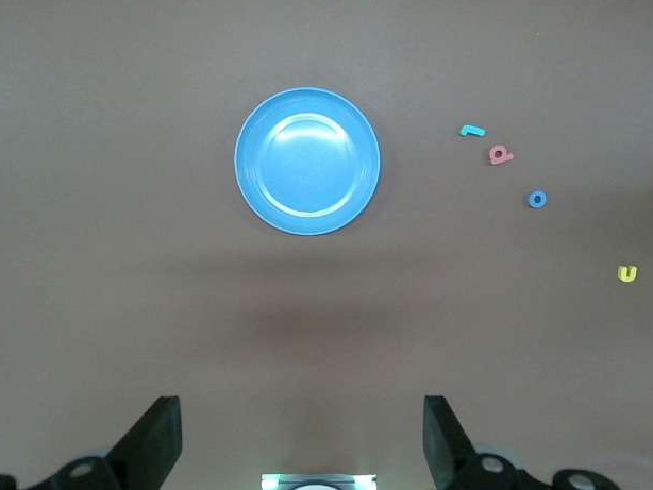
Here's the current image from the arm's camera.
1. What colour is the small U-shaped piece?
The U-shaped piece is yellow.
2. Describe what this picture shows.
A round dish and a few small letter-shaped pieces lie on a plain grey-brown surface, with dark gripper parts visible along the bottom edge.
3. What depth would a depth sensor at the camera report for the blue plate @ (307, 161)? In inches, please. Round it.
The range from the camera to the blue plate @ (307, 161) is 23 inches.
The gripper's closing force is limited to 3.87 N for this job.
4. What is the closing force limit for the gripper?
The closing force limit is 3.87 N.
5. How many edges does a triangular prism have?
A triangular prism has nine edges.
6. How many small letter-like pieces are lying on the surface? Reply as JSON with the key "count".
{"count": 4}
